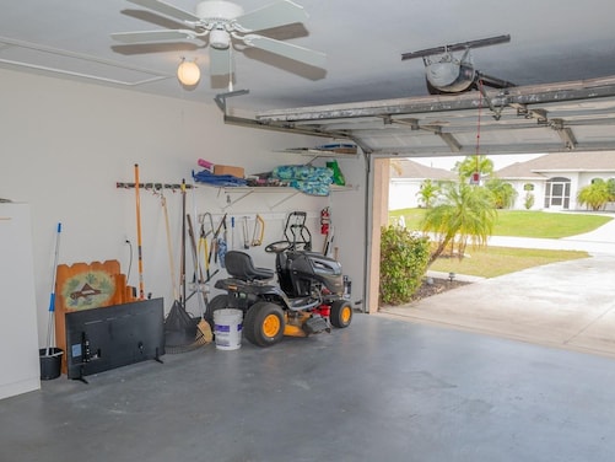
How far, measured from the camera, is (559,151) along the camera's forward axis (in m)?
5.32

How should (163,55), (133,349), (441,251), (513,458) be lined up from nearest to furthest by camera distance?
(513,458) → (163,55) → (133,349) → (441,251)

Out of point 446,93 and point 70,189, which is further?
point 70,189

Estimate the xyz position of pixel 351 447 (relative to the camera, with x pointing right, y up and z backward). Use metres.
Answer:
(0.28, -1.38, -3.11)

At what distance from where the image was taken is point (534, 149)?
217 inches

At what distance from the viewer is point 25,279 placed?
3860mm

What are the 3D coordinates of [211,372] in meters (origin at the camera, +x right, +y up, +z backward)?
(-0.87, -1.28, -4.37)

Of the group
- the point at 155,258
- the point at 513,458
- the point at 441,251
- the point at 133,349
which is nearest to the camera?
the point at 513,458

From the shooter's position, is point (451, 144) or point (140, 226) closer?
point (140, 226)

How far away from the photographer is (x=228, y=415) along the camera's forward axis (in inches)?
139

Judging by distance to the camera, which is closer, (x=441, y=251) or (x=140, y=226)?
(x=140, y=226)

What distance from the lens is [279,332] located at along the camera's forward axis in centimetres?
515

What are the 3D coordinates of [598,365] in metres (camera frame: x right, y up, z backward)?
(2.82, -1.30, -4.79)

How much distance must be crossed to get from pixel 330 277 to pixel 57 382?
3012mm

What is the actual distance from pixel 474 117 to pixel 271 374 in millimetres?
3097

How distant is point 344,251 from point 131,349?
3538 mm

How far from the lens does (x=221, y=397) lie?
3849 millimetres

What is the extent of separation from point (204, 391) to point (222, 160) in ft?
9.55

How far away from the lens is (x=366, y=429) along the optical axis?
3.36 meters

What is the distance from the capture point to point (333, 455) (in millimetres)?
3020

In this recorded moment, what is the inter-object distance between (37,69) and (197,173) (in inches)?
74.0

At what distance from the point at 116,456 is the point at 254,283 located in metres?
2.45

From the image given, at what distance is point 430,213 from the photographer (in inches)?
383
